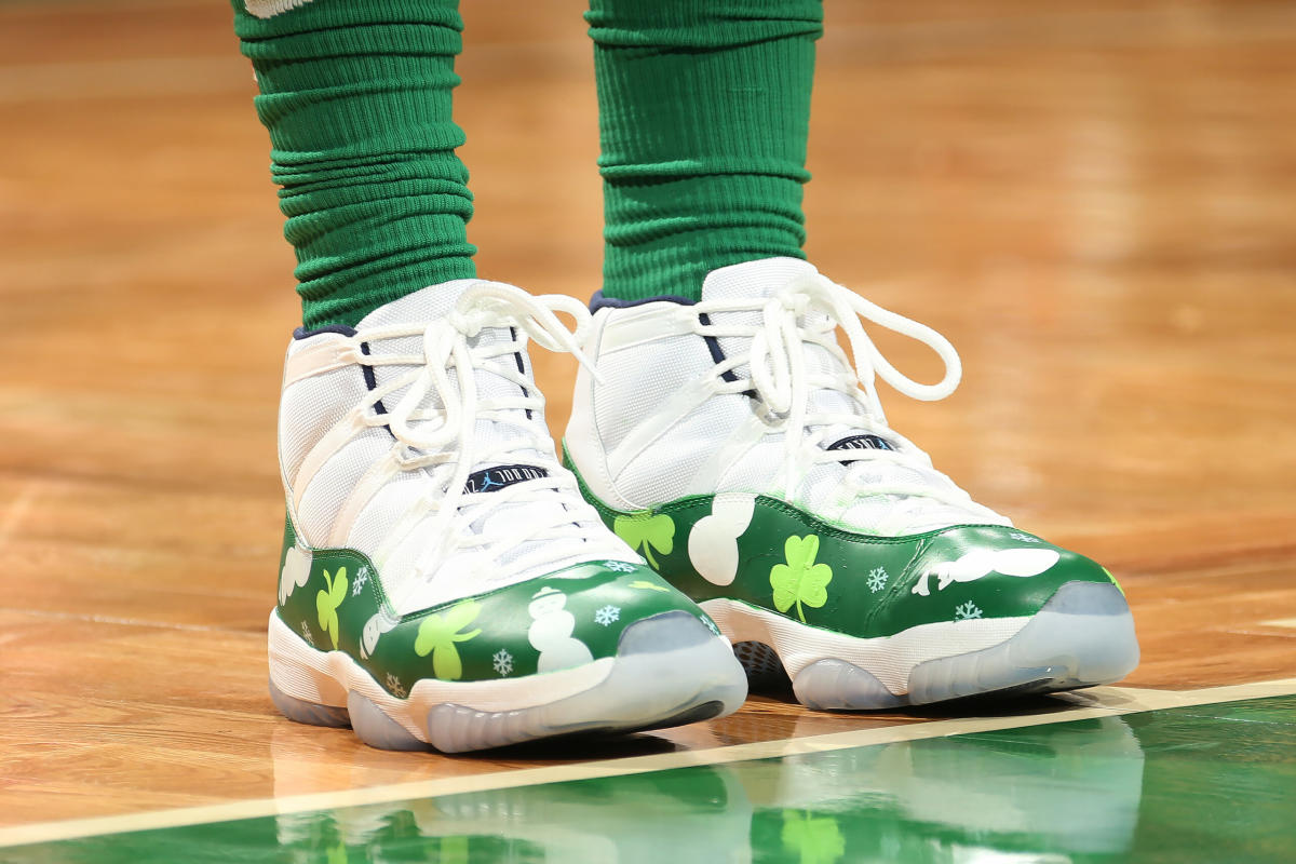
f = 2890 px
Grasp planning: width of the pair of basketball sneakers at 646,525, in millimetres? 244 millimetres
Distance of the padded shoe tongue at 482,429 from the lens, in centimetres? 163.5 centimetres
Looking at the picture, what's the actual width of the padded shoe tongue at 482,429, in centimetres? 7.1 centimetres
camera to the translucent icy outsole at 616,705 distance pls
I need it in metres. 1.487 metres
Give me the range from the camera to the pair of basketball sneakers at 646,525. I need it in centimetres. 176.0 centimetres
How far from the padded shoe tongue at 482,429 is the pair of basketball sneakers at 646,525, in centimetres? 16.6 centimetres
